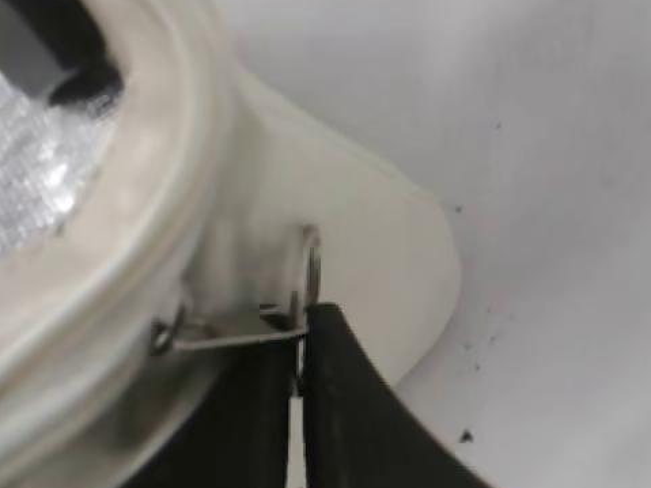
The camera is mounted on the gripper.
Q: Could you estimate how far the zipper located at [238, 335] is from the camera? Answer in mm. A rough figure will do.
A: 104 mm
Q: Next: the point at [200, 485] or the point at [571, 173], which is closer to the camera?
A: The point at [200, 485]
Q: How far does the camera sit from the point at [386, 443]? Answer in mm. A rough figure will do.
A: 78 mm
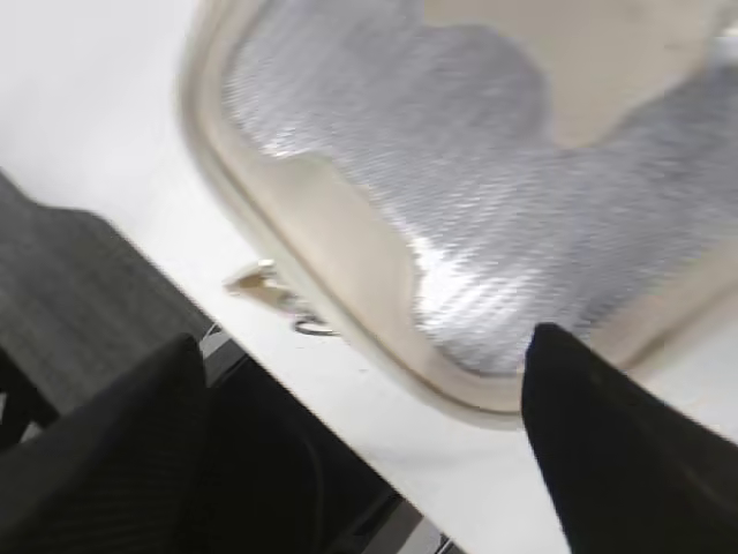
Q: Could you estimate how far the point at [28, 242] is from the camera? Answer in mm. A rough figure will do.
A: 1144 mm
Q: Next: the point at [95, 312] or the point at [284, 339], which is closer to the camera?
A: The point at [284, 339]
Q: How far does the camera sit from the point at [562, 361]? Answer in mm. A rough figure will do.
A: 101 mm
